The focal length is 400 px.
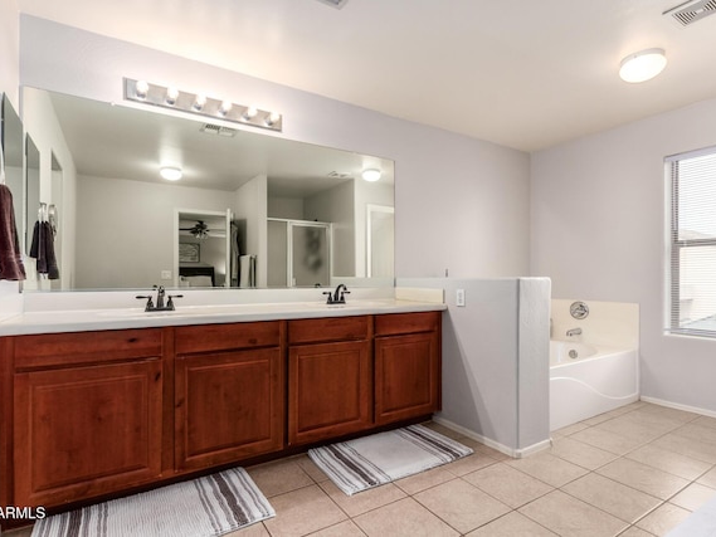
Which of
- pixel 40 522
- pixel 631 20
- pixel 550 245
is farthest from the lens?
pixel 550 245

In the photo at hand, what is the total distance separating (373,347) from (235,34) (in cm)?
203

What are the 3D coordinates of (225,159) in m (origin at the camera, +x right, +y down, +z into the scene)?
(-0.89, -0.74, 2.71)

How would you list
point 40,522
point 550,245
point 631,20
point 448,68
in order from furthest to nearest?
point 550,245 → point 448,68 → point 631,20 → point 40,522

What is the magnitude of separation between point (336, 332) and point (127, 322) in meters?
1.11

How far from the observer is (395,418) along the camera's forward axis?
2662mm

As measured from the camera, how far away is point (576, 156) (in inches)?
158

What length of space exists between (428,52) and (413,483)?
2.50m

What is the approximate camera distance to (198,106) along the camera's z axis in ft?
8.34

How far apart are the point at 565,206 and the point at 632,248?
0.77 meters

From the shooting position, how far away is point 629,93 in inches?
119

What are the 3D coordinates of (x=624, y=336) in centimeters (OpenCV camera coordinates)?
(240, 61, 359)

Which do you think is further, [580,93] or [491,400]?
[580,93]

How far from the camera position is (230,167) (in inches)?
107

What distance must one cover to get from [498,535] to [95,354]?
1.89 meters

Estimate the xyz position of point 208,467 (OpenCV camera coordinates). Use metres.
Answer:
(-0.75, 1.00, 2.01)

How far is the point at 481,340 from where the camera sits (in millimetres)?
2610

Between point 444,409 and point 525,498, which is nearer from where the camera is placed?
point 525,498

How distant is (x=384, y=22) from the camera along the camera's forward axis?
7.23 feet

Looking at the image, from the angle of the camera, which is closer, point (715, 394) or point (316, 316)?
point (316, 316)

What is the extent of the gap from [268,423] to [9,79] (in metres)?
2.11

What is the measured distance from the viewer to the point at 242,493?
1.97 metres

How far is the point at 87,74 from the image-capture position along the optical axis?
2.25 meters
